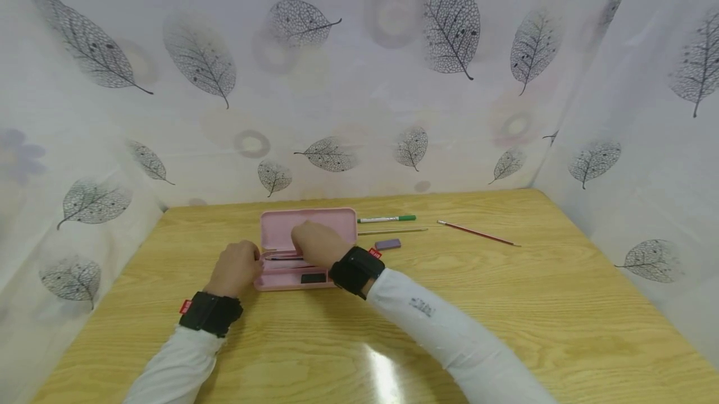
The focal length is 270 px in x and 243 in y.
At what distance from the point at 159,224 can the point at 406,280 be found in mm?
598

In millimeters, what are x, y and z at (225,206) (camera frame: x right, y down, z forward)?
(-343, 14, 675)

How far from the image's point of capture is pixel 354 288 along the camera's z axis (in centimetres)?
37.5

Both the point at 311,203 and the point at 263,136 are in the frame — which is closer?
the point at 263,136

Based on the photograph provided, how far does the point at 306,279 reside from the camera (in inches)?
20.06

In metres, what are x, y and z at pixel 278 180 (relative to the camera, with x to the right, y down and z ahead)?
(-0.200, -0.059, 0.649)

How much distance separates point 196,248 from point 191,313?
0.26 meters

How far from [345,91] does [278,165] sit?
24.4 centimetres

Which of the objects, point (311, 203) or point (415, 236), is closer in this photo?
point (415, 236)

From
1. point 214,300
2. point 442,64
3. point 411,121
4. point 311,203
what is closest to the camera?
point 214,300

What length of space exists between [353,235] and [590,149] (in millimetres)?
554

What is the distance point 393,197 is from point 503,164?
0.29 meters

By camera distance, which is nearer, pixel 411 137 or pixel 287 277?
pixel 287 277

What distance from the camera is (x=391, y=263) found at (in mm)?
549

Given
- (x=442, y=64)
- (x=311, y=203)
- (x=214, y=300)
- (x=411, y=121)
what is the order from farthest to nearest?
(x=311, y=203) > (x=411, y=121) > (x=442, y=64) > (x=214, y=300)

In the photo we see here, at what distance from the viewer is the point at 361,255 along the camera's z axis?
39.0 cm

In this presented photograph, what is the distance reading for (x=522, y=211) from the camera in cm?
66.4

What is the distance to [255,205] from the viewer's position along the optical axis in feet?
2.25

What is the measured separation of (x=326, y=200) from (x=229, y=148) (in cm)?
26.1

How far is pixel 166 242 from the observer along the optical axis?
1.926 feet

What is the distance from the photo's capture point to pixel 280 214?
1.831 feet

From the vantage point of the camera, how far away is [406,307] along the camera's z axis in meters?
0.35

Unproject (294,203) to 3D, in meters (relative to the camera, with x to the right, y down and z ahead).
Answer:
(-0.171, 0.004, 0.688)
